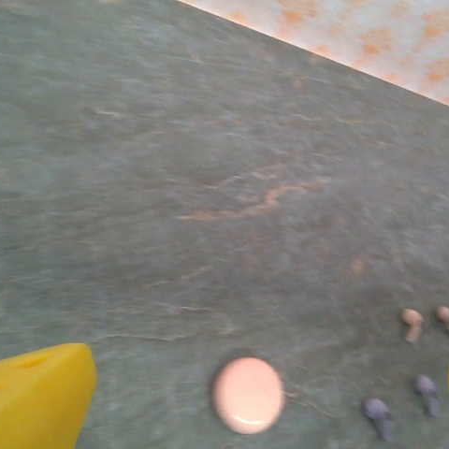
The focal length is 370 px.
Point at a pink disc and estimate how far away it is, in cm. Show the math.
Location: (248, 396)
Opposite edges: (222, 368), (275, 421)
Span in the image = √((275 - 222)² + (421 - 368)²) = 75 px
Real span ≈ 5.1 cm
Depth = focal length · real span / span in the image = 370 · 5.1 / 75 = 25.2 cm
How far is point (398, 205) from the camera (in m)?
0.46
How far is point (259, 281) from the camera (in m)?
0.32
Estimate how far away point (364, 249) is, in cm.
39.5
